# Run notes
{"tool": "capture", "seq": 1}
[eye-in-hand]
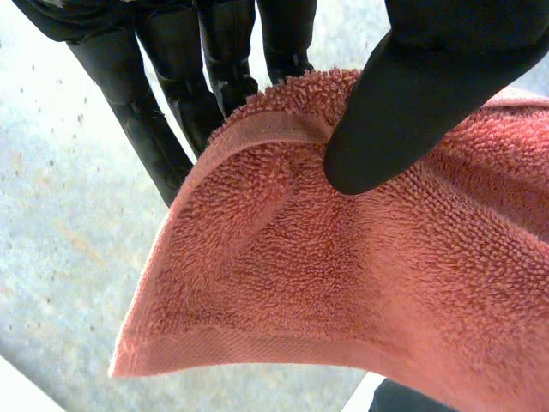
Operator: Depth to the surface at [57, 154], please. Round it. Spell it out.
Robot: Sixty-five centimetres
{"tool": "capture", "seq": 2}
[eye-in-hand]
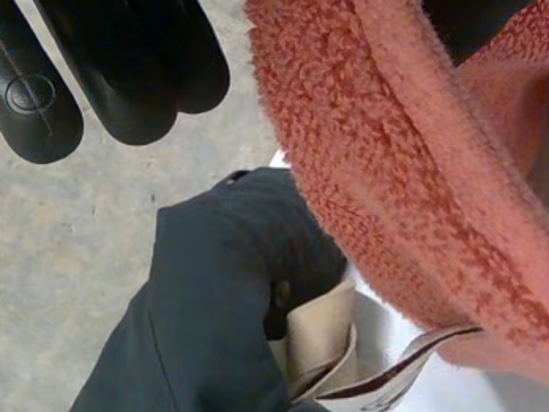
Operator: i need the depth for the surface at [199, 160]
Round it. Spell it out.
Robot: Sixty-eight centimetres
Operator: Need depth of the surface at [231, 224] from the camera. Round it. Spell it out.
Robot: Thirty-four centimetres
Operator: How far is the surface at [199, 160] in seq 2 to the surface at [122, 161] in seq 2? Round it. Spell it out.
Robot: Nine centimetres
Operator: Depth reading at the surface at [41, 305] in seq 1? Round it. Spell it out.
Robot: Sixty centimetres
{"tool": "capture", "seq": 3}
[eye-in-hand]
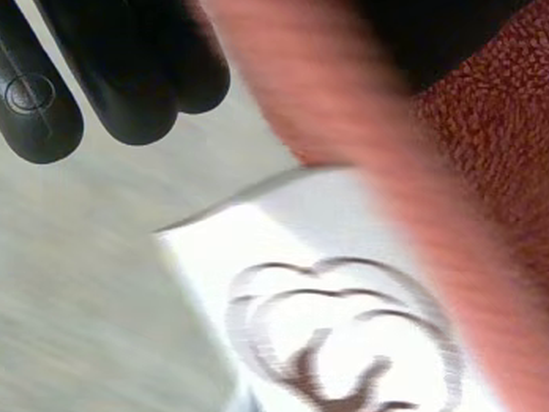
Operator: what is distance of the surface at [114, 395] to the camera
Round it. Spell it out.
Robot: Seventy-one centimetres
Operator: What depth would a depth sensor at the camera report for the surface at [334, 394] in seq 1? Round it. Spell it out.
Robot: Sixty-six centimetres
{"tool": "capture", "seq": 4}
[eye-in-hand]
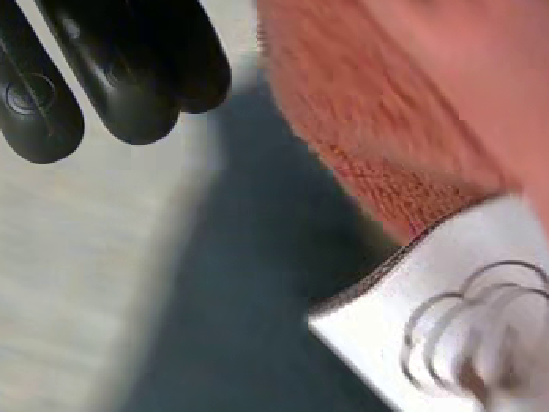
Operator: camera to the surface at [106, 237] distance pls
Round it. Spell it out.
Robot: Sixty-two centimetres
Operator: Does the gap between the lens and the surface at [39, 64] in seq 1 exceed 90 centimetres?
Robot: No
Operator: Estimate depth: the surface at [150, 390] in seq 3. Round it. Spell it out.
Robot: Seventy-two centimetres
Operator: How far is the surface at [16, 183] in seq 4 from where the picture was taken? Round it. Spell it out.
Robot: Fifty-seven centimetres
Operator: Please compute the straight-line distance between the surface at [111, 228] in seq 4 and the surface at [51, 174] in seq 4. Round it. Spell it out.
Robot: Eight centimetres
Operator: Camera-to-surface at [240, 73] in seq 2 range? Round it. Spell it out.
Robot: Sixty-eight centimetres
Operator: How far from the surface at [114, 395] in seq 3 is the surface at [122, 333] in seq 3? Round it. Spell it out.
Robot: Seven centimetres
